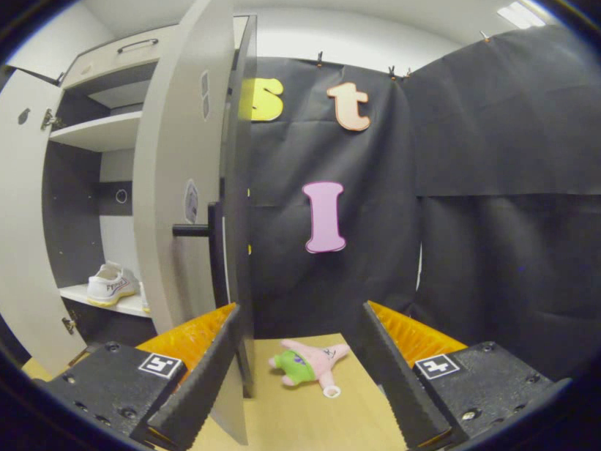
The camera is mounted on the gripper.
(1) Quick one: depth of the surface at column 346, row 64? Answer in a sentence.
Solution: From the viewpoint of this photo, the surface at column 346, row 64 is 85.7 cm away.
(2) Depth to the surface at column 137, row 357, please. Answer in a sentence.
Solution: The surface at column 137, row 357 lies at roughly 6.3 cm from the camera.
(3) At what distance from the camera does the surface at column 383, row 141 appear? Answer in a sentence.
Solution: The surface at column 383, row 141 has a depth from the camera of 91.3 cm.
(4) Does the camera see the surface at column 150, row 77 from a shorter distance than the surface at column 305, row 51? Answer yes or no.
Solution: yes
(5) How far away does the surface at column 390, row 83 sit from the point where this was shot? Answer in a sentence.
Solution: Seen from the camera, the surface at column 390, row 83 lies at a depth of 86.3 cm.
